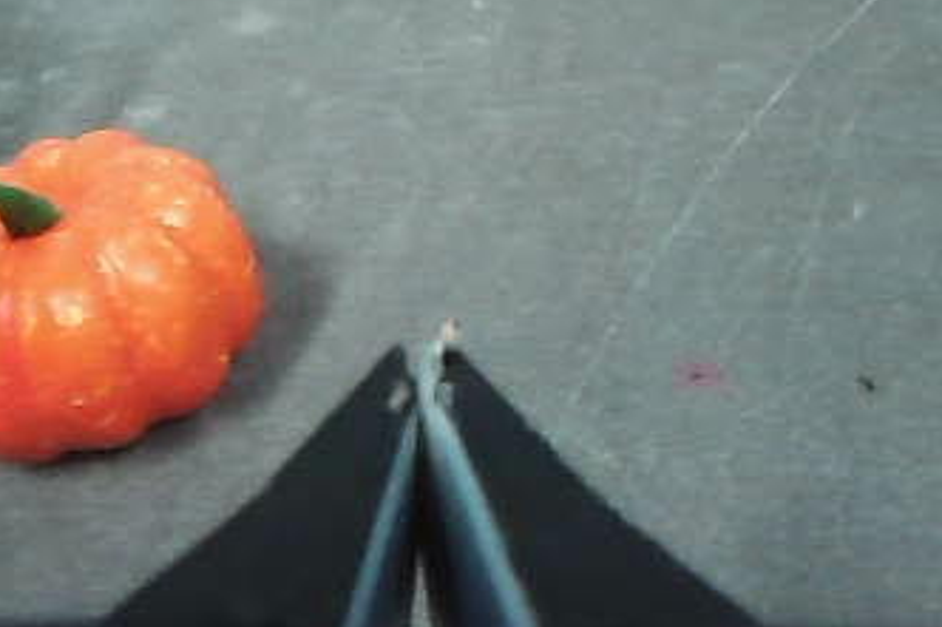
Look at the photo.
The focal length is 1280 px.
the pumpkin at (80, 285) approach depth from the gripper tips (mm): 130
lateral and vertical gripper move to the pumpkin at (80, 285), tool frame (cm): 7 to the left, 6 down
